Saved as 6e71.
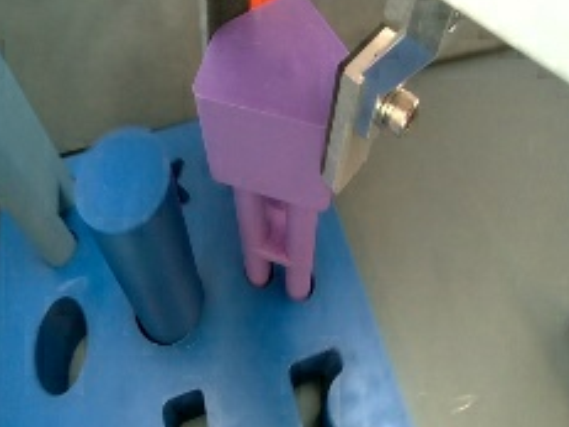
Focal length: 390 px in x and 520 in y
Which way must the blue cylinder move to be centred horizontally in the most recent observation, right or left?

right

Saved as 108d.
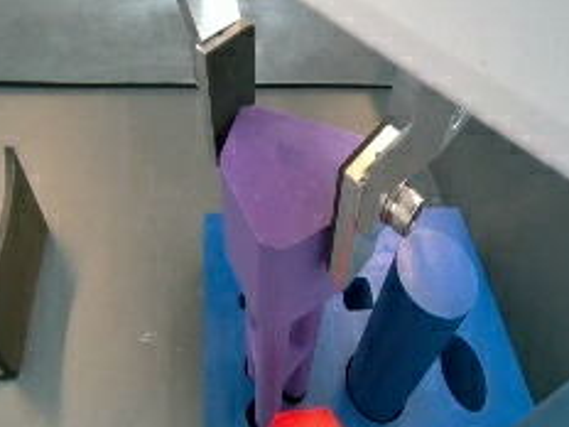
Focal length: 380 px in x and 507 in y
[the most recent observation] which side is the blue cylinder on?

right

